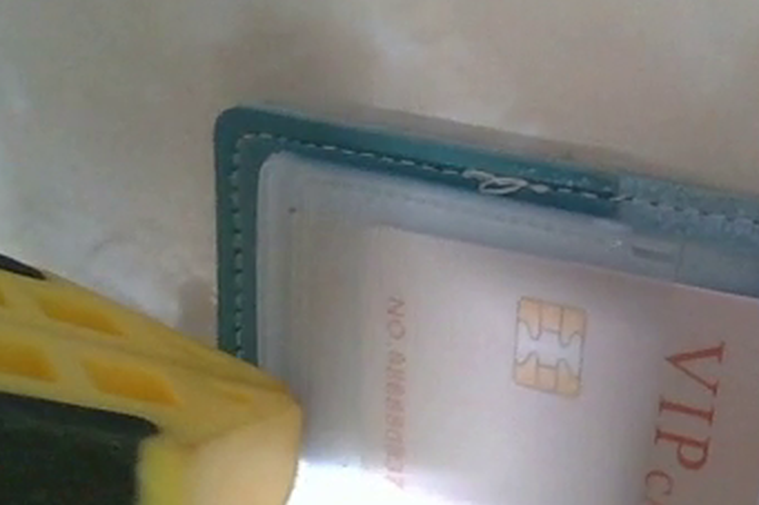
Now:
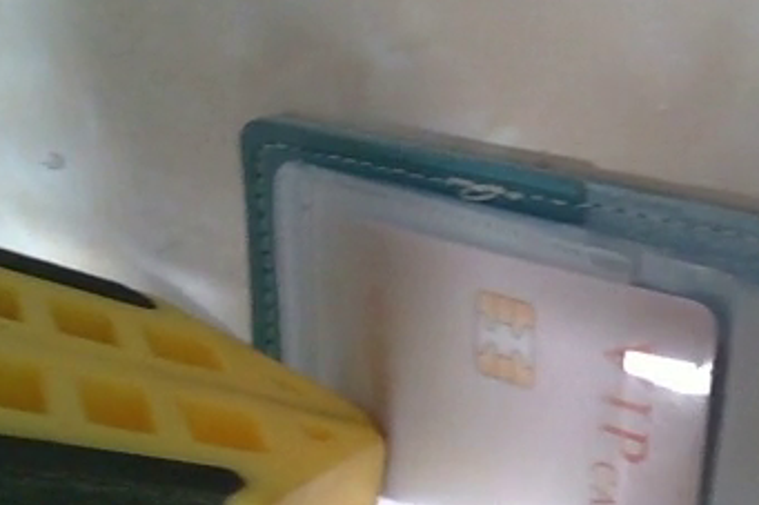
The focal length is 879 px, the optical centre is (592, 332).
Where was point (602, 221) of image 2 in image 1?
[638, 215]
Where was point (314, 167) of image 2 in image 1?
[307, 159]
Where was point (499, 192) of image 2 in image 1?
[523, 185]
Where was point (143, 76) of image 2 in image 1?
[90, 53]
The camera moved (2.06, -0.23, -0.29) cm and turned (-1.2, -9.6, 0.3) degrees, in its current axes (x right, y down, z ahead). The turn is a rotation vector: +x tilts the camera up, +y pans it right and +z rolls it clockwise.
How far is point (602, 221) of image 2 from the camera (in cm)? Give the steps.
In image 1: (638, 215)
Lens distortion: small
Corrected for the turn = (638, 215) rotated by (1.2, 9.6, -0.3) degrees = (788, 193)
Parallax in x = 788 − 602 = 186 px
Pixels from centre = 788 − 592 = 196 px
Depth = (focal length × move right − pixels from centre × move ahead) / parallax = (879 × 2.06 − 196 × (-0.29)) / 186 = (1810.74 − (-56.84)) / 186 = 1867.58 / 186 = 10.0 cm
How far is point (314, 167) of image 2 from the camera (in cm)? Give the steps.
In image 1: (307, 159)
Lens distortion: small
Corrected for the turn = (307, 159) rotated by (1.2, 9.6, -0.3) degrees = (461, 148)
Parallax in x = 461 − 314 = 147 px
Pixels from centre = 461 − 592 = -131 px
Depth = (focal length × move right − pixels from centre × move ahead) / parallax = (879 × 2.06 − (-131) × (-0.29)) / 147 = (1810.74 − 37.99) / 147 = 1772.75 / 147 = 12.1 cm
